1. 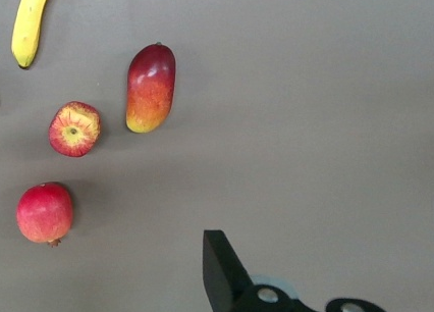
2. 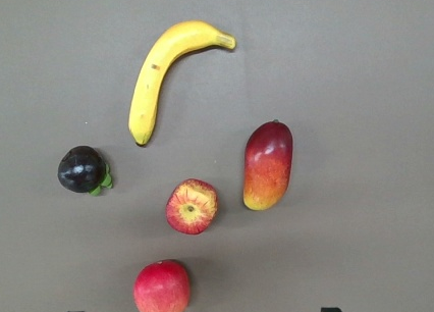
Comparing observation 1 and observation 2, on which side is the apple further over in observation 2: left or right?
right
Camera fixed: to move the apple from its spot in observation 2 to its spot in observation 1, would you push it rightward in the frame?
no
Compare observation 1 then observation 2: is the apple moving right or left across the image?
right
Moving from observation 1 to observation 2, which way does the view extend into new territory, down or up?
up
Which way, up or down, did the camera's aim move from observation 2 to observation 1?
down
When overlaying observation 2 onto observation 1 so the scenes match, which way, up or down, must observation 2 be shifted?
up
